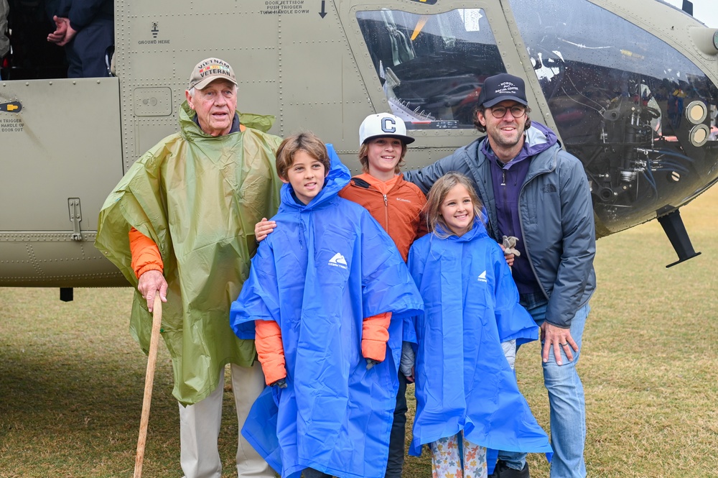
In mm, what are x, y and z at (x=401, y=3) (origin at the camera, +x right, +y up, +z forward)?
(223, 1231, 3859)

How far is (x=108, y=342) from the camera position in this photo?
25.1 feet

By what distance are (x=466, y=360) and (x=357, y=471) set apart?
68cm

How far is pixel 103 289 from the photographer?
10.4 metres

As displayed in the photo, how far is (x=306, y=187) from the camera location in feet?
10.7

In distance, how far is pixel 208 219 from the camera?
3.42 metres

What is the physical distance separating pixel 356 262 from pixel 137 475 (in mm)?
1380

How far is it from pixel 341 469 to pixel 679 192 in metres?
2.36

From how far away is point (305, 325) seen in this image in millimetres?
3191

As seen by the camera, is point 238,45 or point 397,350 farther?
point 238,45

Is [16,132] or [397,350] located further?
[16,132]

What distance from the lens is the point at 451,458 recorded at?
3352 mm

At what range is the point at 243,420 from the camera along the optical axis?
3701 mm

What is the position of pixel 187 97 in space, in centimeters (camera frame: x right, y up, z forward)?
(-82, 68, 353)

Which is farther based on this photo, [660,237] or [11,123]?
[660,237]

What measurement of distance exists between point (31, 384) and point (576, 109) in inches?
189

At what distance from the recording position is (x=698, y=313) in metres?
8.84

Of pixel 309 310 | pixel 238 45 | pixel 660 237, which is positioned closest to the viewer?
pixel 309 310

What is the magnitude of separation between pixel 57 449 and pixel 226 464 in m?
1.10

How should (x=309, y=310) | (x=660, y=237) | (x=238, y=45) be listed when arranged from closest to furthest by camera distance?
(x=309, y=310) < (x=238, y=45) < (x=660, y=237)

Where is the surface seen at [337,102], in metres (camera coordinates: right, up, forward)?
(-0.11, 0.71, 3.86)

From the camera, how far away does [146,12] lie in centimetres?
394

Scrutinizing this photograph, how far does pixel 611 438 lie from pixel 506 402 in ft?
5.91
